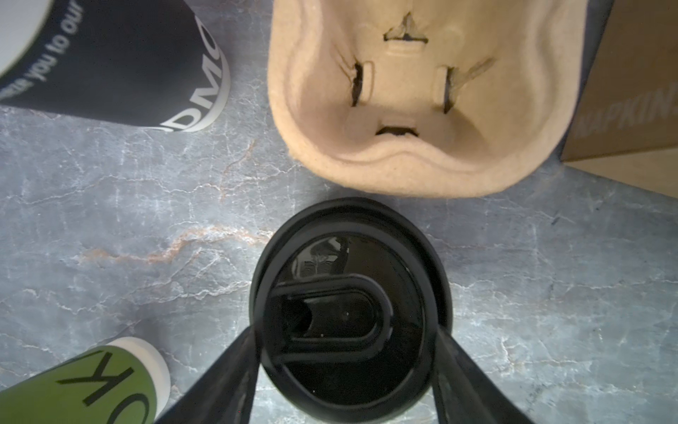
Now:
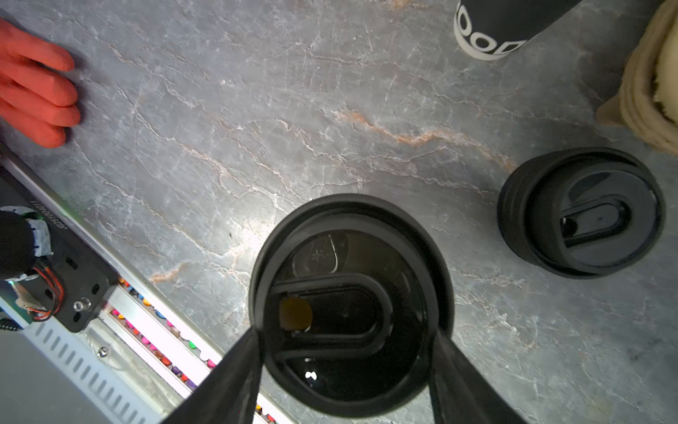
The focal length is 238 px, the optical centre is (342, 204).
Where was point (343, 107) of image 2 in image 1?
[80, 249]
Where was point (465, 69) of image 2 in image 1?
[185, 148]
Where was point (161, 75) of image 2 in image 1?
out of view
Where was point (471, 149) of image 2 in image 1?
[230, 240]
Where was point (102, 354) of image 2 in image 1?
out of view
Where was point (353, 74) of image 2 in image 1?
[75, 206]
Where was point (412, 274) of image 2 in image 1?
moved
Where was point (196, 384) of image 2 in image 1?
out of view
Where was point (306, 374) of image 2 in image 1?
moved
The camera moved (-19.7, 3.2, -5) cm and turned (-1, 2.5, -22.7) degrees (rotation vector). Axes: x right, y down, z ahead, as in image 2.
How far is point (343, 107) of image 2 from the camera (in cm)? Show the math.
Same point in image 1: (80, 249)
Lens distortion: small, but non-square pixels can throw off triangulation
Estimated depth ≈ 21.6 cm
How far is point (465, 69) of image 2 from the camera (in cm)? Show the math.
Same point in image 1: (185, 148)
Lens distortion: small, but non-square pixels can throw off triangulation
Estimated depth ≈ 20.5 cm
